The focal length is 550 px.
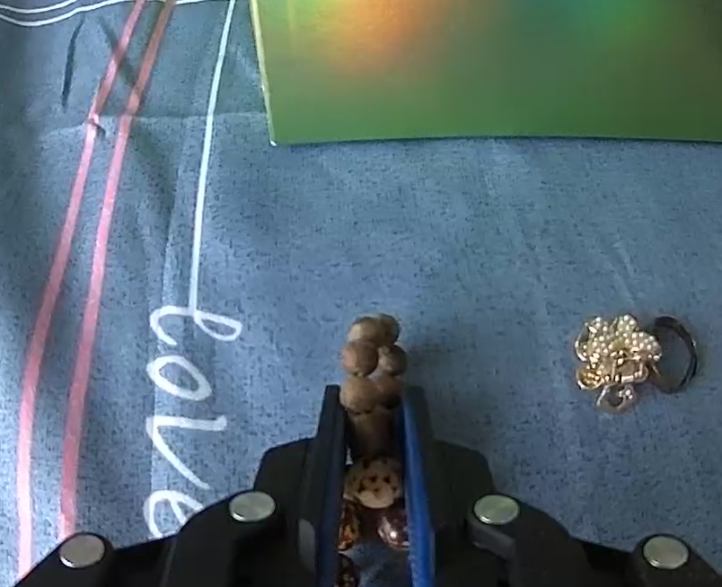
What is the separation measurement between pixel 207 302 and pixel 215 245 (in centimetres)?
1.8

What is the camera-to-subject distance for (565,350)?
0.462 feet

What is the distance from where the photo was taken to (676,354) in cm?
14.0

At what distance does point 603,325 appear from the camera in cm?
13.2

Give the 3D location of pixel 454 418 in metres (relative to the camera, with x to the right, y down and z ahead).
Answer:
(0.023, 0.031, 0.132)

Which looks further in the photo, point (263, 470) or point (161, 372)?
point (161, 372)

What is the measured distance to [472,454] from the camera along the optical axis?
0.316 feet

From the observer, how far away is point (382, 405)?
116 mm

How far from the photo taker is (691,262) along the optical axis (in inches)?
6.08

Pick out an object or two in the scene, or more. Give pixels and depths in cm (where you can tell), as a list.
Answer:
- green box (552,44): 13.9 cm
- pearl brooch (615,363): 12.7 cm
- brown wooden bead bracelet (370,363)
- dark ring (678,354)

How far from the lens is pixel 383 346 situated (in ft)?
0.409

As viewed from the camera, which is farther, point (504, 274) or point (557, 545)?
point (504, 274)

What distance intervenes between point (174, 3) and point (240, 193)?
0.411 ft

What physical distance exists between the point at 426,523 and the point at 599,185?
133 mm

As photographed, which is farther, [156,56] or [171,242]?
[156,56]

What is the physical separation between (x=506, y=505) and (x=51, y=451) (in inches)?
4.42

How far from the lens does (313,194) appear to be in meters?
0.165

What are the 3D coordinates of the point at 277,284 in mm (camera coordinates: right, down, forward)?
(-23, -3, 149)
